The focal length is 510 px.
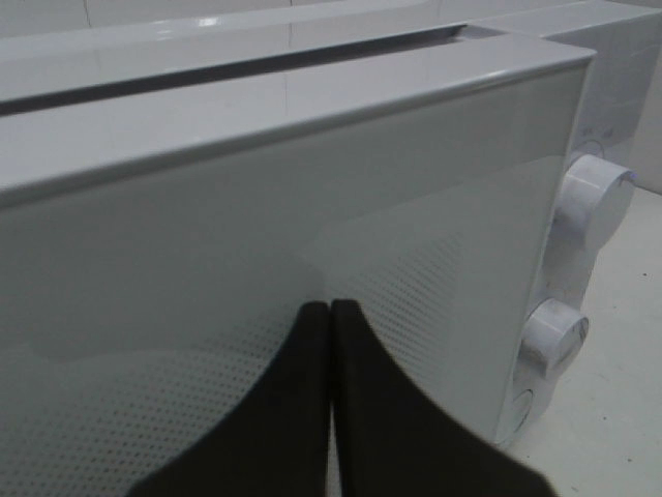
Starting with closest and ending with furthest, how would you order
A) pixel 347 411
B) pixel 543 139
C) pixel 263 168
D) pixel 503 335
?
1. pixel 347 411
2. pixel 263 168
3. pixel 543 139
4. pixel 503 335

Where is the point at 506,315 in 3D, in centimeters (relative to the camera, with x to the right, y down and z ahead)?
(6.5, 3.3, 18.9)

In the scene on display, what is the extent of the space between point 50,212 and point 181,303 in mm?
30

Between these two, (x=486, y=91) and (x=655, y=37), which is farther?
(x=655, y=37)

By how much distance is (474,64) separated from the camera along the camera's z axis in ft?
0.43

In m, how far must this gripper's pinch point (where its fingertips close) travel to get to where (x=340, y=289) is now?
0.02

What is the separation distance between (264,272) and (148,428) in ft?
0.13

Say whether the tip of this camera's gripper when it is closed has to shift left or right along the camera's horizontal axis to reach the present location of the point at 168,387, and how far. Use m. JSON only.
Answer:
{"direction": "left", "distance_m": 0.033}

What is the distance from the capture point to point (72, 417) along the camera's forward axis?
3.73 inches

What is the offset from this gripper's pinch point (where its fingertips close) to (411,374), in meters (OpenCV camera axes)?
(0.026, 0.015, 0.041)

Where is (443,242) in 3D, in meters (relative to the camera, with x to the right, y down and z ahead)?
(0.032, 0.005, 0.143)

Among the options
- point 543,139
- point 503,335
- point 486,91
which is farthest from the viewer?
point 503,335

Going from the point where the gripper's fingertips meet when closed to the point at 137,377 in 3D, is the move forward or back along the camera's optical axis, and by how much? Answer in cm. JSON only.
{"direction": "back", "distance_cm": 2.1}

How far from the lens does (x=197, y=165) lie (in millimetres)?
90

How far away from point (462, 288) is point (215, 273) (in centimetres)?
8.8

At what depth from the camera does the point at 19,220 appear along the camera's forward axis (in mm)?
77

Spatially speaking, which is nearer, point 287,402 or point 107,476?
point 287,402

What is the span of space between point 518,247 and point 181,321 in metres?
0.12

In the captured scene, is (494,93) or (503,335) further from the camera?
(503,335)

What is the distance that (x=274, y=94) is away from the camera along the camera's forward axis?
0.357ft

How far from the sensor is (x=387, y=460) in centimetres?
6.1

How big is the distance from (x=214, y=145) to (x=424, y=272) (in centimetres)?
7.6

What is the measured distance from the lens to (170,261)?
0.309 ft

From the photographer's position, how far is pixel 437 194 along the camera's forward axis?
0.13 meters

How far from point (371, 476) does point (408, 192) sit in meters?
0.08

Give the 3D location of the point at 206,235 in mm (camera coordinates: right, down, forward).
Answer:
(-23, 2, 97)

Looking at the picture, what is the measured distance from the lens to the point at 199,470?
0.06 m
